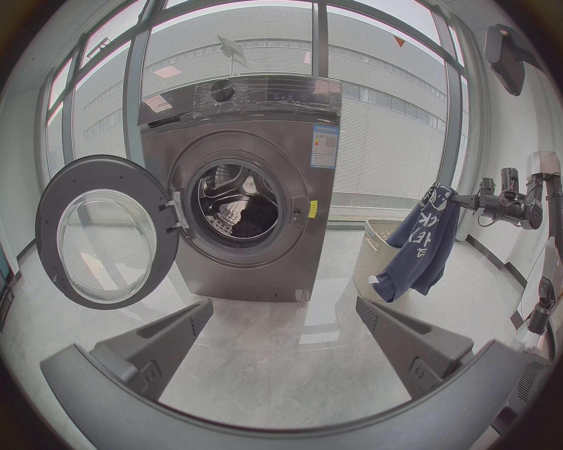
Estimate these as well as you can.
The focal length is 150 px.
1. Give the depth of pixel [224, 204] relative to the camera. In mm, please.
It's roughly 699 millimetres from the lens.
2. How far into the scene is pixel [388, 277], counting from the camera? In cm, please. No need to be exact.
39 centimetres or so.
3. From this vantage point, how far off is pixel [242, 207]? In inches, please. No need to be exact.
27 inches, roughly.
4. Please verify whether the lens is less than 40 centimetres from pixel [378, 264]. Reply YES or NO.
NO
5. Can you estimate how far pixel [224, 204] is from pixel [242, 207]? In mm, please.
approx 95 millimetres
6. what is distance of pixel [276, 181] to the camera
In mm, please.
413 millimetres or so.
